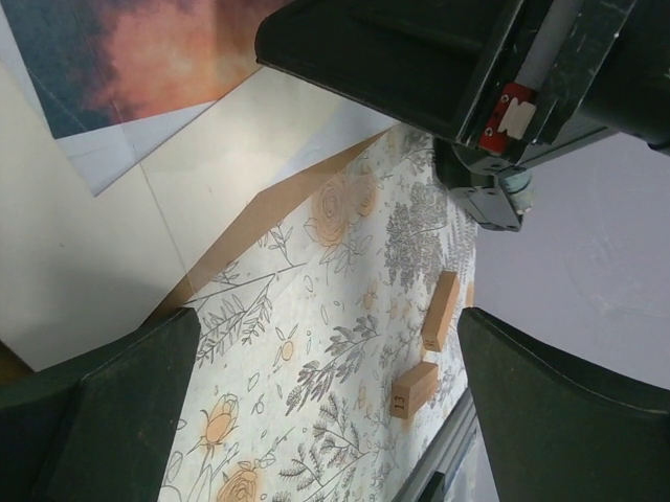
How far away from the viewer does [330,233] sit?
23.5cm

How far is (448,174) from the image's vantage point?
0.378m

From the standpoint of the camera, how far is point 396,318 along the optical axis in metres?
0.331

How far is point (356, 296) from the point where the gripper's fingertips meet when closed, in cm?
12.1

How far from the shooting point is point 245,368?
0.182 m

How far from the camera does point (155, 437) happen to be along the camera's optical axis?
4.40 inches

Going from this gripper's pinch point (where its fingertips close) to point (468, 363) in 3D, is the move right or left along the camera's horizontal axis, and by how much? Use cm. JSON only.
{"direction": "right", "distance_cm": 4.3}

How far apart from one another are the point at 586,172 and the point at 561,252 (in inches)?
4.18

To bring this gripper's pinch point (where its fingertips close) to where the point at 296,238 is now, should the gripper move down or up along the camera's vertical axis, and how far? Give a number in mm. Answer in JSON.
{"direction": "up", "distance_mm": 26}

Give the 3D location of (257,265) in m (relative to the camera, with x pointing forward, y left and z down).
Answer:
(0.183, 0.032, 0.006)

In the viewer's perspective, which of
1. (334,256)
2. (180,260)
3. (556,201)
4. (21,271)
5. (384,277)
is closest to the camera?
(21,271)

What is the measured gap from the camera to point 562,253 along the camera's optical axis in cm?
58.6

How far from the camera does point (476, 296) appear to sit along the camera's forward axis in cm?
64.1

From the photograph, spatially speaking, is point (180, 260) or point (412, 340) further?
point (412, 340)

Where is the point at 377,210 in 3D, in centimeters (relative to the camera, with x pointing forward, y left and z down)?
(28.6, -2.7, -2.6)

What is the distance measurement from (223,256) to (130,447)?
0.254 feet

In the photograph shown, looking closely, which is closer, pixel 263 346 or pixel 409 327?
pixel 263 346

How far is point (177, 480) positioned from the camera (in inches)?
6.04

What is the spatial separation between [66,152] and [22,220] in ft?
0.064

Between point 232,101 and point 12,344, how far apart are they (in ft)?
0.333

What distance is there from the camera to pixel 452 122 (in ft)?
0.405

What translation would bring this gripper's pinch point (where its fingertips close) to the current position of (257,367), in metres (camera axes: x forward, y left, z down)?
(0.039, 0.031, 0.029)

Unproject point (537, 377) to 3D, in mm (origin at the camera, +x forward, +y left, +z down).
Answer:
(92, -42, 26)

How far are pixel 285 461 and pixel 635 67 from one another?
205mm

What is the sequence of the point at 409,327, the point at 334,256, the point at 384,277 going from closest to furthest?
the point at 334,256, the point at 384,277, the point at 409,327

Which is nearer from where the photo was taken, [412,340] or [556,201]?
[412,340]

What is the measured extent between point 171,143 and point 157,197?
0.017 metres
